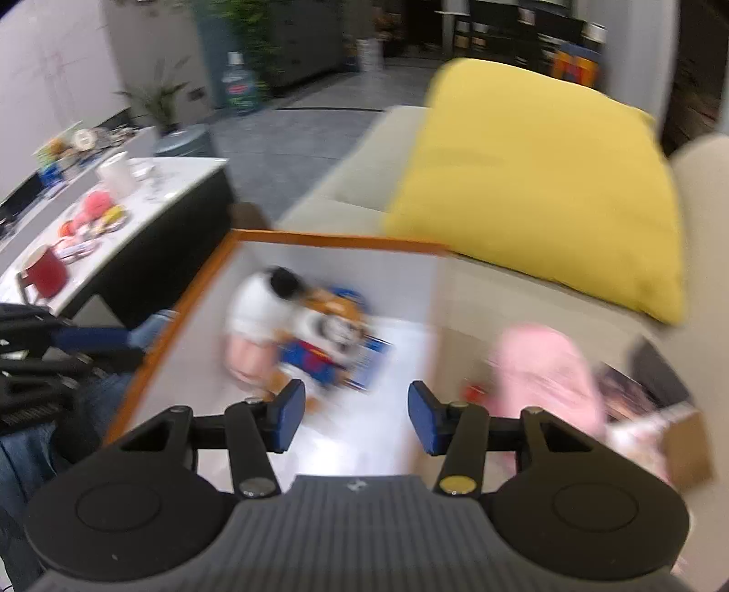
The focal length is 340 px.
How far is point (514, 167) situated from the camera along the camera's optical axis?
0.331 meters

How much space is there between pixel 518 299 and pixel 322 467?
0.919 ft

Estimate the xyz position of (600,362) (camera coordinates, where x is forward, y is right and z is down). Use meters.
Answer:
(0.303, 0.262, 0.060)

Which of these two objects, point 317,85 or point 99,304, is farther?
point 317,85

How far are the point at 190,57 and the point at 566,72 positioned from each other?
8.472ft

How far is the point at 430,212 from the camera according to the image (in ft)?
1.330

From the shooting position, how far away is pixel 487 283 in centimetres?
38.6

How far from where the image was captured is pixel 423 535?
0.045 meters

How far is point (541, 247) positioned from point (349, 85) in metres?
2.779

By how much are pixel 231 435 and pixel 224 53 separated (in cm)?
300.0

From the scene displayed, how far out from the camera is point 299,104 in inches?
85.93

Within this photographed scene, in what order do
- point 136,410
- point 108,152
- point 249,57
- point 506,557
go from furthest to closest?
point 249,57 → point 108,152 → point 136,410 → point 506,557

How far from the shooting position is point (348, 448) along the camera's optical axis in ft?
0.885

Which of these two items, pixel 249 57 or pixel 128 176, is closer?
pixel 128 176

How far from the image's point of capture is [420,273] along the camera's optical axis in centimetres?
28.0

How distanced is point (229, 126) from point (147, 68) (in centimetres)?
83.9

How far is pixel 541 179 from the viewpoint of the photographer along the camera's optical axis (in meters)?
0.318

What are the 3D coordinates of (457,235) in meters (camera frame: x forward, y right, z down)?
(0.403, 0.117, -0.091)

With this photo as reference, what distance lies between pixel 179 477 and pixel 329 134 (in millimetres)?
1933

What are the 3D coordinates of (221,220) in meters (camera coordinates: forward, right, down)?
(0.804, -0.369, -0.228)

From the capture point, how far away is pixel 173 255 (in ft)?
2.315

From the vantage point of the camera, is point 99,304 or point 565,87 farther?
point 99,304

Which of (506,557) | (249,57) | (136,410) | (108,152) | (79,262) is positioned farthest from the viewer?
(249,57)
